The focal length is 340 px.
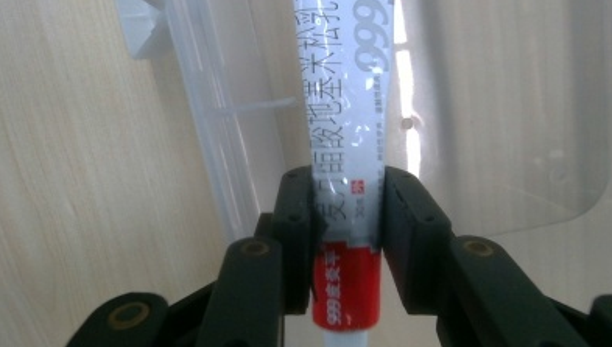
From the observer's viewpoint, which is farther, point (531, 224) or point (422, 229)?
point (531, 224)

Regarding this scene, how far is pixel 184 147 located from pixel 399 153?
0.117 m

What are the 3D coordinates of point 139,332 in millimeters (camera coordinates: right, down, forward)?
(-26, 25, 53)

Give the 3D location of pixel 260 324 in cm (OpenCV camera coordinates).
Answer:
(-0.7, 2.3, 5.1)

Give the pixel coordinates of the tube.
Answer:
(348, 140)

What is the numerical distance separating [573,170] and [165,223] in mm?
232

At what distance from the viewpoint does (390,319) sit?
0.207 metres

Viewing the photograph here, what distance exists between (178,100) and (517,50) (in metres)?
0.179

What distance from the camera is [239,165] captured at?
0.186 metres

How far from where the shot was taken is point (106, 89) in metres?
0.178

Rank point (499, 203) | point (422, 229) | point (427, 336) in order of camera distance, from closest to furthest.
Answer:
1. point (422, 229)
2. point (499, 203)
3. point (427, 336)

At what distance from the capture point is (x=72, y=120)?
0.182 m

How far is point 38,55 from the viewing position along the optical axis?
0.574ft

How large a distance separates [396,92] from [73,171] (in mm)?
180

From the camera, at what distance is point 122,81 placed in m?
0.177

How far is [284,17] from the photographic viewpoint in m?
0.169

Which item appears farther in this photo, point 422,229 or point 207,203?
point 207,203

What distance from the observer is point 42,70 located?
17.6cm
